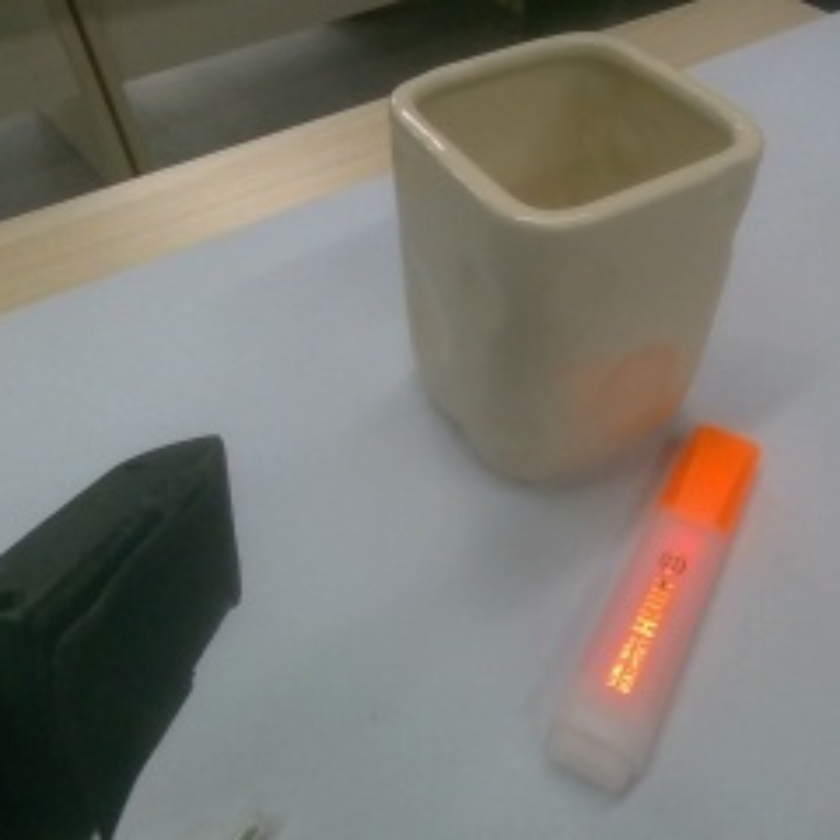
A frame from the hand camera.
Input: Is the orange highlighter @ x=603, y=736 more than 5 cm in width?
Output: No.
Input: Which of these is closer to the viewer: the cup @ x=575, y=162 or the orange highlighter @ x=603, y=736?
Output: The orange highlighter.
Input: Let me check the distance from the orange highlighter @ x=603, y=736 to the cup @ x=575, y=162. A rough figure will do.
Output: 0.18 m.
